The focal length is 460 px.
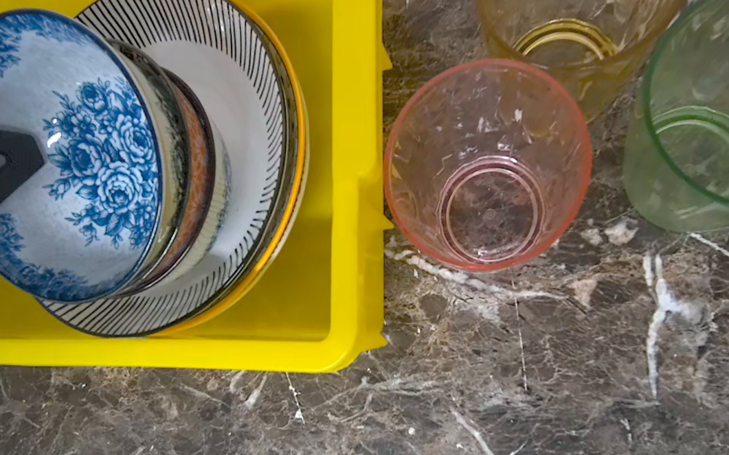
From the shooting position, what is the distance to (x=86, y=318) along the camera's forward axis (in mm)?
280

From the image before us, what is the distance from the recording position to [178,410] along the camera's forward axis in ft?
1.04

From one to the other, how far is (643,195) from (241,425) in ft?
0.88

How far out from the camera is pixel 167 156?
0.691 ft

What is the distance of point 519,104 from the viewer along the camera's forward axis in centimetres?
21.8

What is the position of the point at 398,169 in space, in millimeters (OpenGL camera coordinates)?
(16, 24, -215)

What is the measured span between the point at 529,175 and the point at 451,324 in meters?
0.09

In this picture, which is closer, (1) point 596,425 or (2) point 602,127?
(1) point 596,425

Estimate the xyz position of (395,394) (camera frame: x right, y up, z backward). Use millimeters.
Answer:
(19, -96, -272)

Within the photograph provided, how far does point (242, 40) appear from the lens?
0.919 feet

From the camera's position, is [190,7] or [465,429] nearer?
[465,429]

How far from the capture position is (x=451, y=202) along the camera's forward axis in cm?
28.4

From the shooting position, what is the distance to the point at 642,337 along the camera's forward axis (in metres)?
0.24

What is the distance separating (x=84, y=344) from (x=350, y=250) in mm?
141

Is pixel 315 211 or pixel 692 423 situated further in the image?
pixel 315 211

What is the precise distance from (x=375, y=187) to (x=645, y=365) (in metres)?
0.17

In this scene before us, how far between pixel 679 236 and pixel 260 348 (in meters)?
0.22

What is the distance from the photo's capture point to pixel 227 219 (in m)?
0.29

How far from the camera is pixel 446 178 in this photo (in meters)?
0.28

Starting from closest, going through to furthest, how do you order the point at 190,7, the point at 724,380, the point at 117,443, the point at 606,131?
the point at 724,380 < the point at 606,131 < the point at 190,7 < the point at 117,443

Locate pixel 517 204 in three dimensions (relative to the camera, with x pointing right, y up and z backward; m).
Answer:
(0.091, 0.011, -0.272)

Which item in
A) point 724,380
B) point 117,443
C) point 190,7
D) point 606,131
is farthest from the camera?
point 117,443
